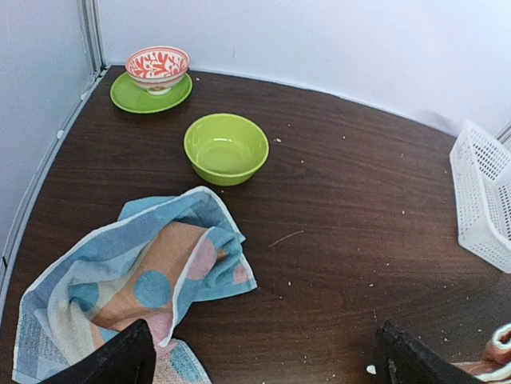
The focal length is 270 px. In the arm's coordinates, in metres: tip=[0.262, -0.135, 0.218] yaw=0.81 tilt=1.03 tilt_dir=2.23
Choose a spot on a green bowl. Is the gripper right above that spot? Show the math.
Green bowl: pixel (226, 147)
Spot straight below the gripper: (219, 350)
Offset right in the picture ≈ -0.014 m, after correcting for the viewing angle (in raw pixels, the point is right of the landing spot)
Offset up in the picture ≈ 0.274 m
Picture right, in the arm's axes = (cos(yaw), sin(yaw)) = (cos(0.81), sin(0.81)) = (0.689, 0.724)
Picture up, in the arm's axes = (-sin(yaw), cos(yaw)) = (-0.724, 0.689)
Move = offset right * picture right + offset up * picture up = -0.014 * (0.689, 0.724) + 0.274 * (-0.724, 0.689) = (-0.208, 0.179) m
Goal = tip + move = (0.262, -0.135) + (-0.208, 0.179) = (0.054, 0.044) m
Length of the move = sqrt((-0.208)^2 + 0.179^2) = 0.274 m
Lined up (within 0.02 m)? 0.274 >= 0.02, so no
